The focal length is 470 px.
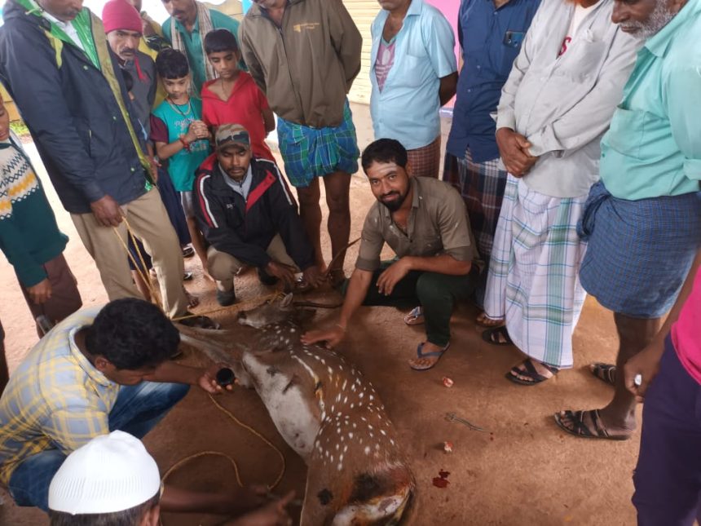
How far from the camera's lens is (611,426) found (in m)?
2.54

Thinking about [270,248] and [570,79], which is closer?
[570,79]

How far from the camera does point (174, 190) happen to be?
13.8 feet

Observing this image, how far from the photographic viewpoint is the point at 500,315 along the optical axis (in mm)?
3172

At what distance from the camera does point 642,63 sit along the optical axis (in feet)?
6.23

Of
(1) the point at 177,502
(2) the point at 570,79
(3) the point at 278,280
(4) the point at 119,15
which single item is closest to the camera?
(1) the point at 177,502

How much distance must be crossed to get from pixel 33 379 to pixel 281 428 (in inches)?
46.2

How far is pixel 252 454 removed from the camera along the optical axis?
2.69 m

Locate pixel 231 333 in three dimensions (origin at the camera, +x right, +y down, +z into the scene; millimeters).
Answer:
(-819, 490, 3213)

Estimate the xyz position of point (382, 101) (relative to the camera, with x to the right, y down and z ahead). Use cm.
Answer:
(24, -120, 347)

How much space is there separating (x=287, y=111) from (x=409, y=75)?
0.97 m

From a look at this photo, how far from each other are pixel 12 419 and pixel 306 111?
2676 mm

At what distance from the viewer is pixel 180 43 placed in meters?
4.11

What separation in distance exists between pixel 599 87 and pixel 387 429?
74.8 inches

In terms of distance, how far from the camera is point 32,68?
254 centimetres

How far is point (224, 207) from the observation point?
3.57 metres

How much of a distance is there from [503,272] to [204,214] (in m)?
2.22

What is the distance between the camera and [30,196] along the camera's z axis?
269 cm

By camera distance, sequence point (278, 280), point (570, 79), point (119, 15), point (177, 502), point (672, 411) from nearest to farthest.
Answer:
point (672, 411) < point (177, 502) < point (570, 79) < point (119, 15) < point (278, 280)

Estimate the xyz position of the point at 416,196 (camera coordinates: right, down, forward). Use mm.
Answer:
(412, -415, 2924)

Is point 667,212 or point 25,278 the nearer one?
point 667,212

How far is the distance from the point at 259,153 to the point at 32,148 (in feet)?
25.1
